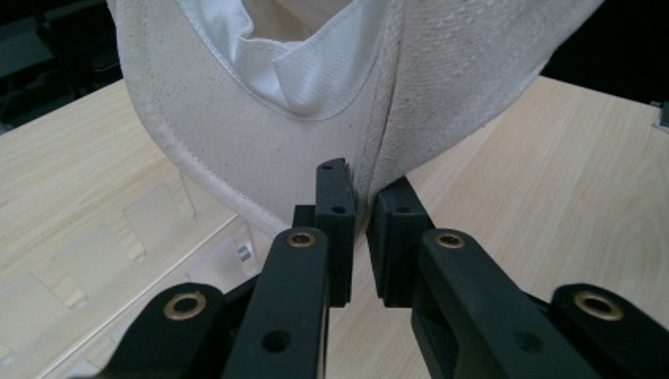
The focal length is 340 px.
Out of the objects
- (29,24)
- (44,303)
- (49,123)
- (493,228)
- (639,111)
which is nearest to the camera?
(44,303)

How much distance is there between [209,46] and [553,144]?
304 mm

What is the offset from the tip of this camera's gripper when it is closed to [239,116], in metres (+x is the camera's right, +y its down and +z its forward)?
(-0.057, -0.038, 0.058)

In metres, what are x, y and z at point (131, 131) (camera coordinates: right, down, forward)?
(-0.213, -0.061, 0.357)

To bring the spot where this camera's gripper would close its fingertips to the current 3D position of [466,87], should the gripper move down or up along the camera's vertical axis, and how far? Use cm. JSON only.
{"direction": "up", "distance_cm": 2.7}

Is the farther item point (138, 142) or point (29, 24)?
point (29, 24)

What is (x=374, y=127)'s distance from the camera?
8.6 cm

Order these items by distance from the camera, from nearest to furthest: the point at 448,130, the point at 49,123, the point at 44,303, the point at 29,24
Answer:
the point at 448,130 < the point at 44,303 < the point at 49,123 < the point at 29,24

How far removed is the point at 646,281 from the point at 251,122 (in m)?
0.266

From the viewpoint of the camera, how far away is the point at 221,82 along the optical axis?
0.551 ft

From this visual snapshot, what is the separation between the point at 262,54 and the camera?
166 millimetres

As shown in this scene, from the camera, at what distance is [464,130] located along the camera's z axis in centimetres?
9.2

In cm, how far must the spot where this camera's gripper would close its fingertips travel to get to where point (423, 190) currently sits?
18.5

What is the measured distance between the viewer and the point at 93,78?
0.901m

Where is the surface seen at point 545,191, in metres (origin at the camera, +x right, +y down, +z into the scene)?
(0.171, 0.002, 0.277)

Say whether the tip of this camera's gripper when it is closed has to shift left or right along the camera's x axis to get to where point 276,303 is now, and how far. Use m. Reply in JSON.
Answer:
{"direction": "left", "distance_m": 0.020}

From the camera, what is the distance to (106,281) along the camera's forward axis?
0.232 m

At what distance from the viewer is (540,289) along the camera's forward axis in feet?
0.727

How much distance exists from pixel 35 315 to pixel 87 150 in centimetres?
18.9

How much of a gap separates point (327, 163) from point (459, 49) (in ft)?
0.182

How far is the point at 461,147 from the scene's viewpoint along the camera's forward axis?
12.54 inches

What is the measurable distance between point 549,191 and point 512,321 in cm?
26.8

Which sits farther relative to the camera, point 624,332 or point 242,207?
point 242,207

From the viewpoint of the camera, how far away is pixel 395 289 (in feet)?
0.289

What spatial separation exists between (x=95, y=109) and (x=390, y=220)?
0.432 metres

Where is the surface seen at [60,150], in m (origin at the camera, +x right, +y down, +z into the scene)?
(-0.275, -0.039, 0.341)

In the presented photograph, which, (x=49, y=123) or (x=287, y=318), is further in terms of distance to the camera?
(x=49, y=123)
